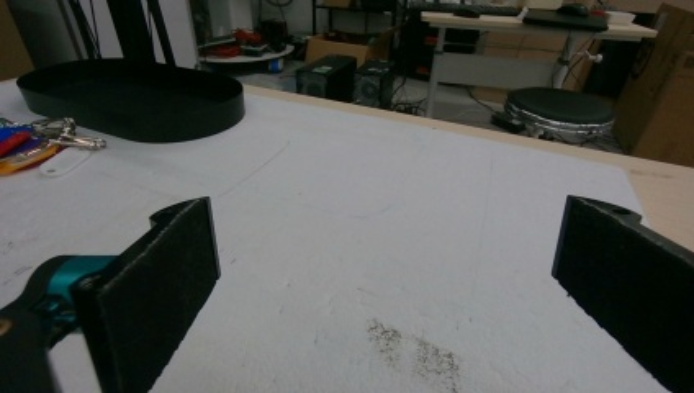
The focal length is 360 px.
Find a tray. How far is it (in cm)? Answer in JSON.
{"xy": [131, 99], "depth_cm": 47.1}
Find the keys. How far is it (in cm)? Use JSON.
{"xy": [40, 140], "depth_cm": 34.2}
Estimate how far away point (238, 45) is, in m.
2.745
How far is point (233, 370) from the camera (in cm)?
17.1
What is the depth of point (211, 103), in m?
0.467
